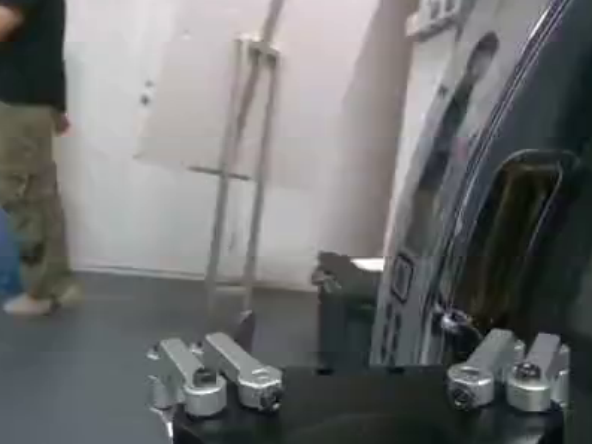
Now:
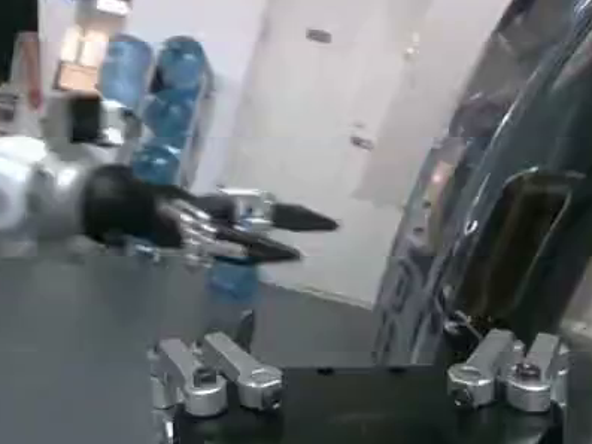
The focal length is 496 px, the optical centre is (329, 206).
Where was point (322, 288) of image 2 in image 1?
[127, 263]
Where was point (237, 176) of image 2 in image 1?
hidden
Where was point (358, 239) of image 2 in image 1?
[161, 206]
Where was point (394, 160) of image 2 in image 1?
[176, 114]
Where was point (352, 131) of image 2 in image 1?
[142, 90]
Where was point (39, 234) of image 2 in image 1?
out of view
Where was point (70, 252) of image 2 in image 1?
out of view
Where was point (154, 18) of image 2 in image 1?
out of view
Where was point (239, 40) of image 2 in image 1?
out of view
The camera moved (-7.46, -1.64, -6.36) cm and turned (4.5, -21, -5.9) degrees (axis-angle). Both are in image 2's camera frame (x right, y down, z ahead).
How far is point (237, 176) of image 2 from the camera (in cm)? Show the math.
Same point in image 1: hidden, so can't triangulate
Depth by eye ≈ 328.0 cm
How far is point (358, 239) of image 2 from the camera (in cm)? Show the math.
Same point in image 1: (161, 206)
Lens distortion: small
With the camera's turn undone = (161, 206) rotated by (-4.5, 21, 5.9) degrees = (347, 237)
Disparity in x = 347 − 358 = -11 px
Pixels from centre = 347 − 329 = 18 px
Depth = (focal length × move right − pixels from centre × move ahead) ÷ disparity = (496 × (-7.46) − 18 × (-6.36)) ÷ (-11) = (-3700.16 − (-114.48)) ÷ (-11) = -3585.68 ÷ (-11) = 326.0 cm
